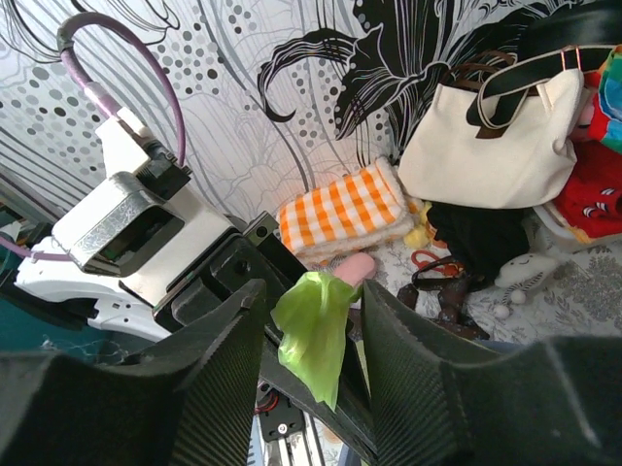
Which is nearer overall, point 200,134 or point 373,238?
point 200,134

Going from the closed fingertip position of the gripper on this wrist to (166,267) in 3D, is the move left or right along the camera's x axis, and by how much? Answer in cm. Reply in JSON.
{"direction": "left", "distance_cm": 8.3}

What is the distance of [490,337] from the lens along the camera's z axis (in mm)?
589

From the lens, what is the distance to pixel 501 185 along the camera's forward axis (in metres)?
0.586

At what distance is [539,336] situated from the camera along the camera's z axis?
22.26 inches

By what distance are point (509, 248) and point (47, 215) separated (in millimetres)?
797

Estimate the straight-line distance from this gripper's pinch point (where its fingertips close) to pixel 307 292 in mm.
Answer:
4

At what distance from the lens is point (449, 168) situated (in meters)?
0.674

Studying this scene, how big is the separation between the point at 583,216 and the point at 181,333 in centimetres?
60.3

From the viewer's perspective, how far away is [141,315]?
0.452 m

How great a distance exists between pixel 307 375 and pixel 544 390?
0.128m

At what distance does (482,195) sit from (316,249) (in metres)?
0.305

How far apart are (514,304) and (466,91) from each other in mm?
374

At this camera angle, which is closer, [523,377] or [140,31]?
[523,377]

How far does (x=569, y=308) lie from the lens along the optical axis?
576 millimetres

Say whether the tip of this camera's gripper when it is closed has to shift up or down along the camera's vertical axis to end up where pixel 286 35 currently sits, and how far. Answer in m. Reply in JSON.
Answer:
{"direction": "up", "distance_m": 0.328}

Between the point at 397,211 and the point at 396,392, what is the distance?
2.095 feet

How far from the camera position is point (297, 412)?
1.995 ft

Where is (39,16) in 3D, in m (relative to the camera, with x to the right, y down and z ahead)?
(-0.345, -0.280, 0.472)

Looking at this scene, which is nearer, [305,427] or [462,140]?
[305,427]

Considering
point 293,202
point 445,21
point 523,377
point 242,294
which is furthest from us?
point 293,202

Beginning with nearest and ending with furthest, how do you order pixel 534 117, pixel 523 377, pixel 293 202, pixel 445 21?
pixel 523 377
pixel 534 117
pixel 445 21
pixel 293 202

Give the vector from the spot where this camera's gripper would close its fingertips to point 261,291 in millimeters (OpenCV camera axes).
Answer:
(-17, 0, -19)

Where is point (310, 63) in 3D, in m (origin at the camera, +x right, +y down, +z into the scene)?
(-0.003, -0.287, 0.617)

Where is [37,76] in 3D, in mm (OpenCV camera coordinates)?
(-383, -226, 519)

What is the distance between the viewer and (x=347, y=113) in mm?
705

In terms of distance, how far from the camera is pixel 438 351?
2.99 inches
